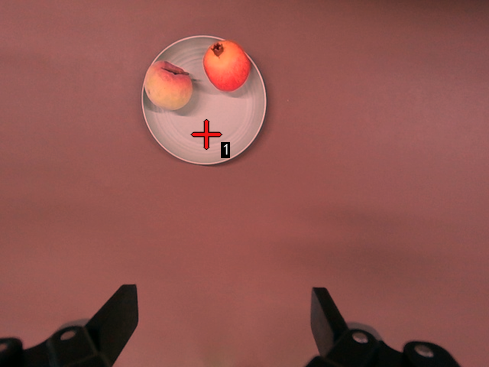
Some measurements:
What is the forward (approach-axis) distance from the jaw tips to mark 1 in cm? 41.3 cm.
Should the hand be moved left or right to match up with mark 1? Left.
